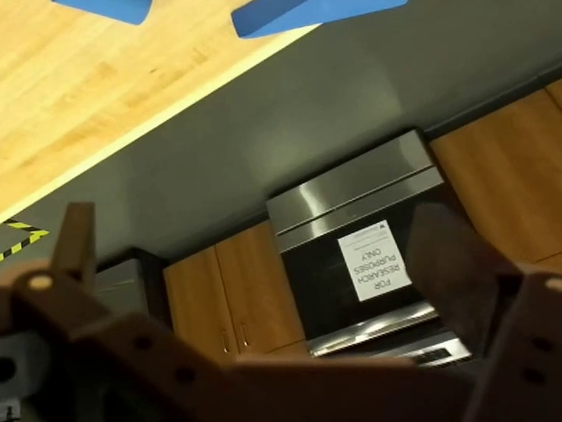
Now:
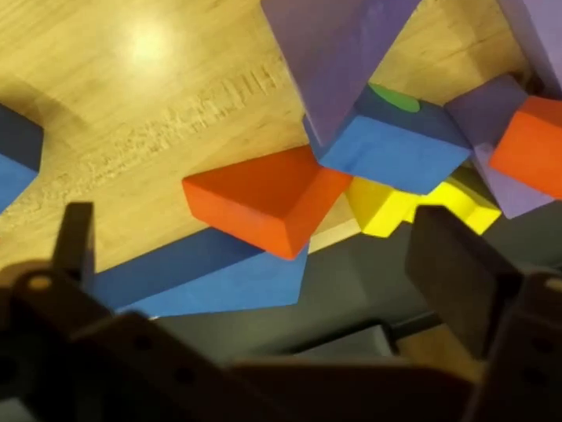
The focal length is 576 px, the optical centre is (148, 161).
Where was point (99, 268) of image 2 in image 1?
[243, 1]
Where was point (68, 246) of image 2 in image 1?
on the gripper
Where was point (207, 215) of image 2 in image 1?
out of view
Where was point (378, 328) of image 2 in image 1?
[413, 133]
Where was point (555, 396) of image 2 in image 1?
on the gripper
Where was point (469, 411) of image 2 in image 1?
on the gripper
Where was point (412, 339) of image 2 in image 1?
[445, 140]
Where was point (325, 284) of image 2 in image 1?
[362, 97]
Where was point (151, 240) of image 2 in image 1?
out of view
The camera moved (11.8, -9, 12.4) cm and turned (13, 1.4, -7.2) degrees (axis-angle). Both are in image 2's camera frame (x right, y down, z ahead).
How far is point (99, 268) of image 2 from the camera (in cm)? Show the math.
In image 1: (243, 1)
Lens distortion: small
Without the rotation = (243, 1) rotated by (-13, -1.4, 7.2) degrees = (236, 147)
Shift in x = 236 - 99 = 137 px
Pixels from centre = 236 - 148 = 88 px
Depth = (focal length * move right - pixels from centre * move ahead) / shift = (576 * 11.8 - 88 * 12.4) / 137 = (6796.8 - 1091.2) / 137 = 5705.6 / 137 = 41.6 cm
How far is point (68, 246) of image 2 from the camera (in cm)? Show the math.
In image 1: it moves with the camera, so can't triangulate
Depth by eye ~ 12.9 cm
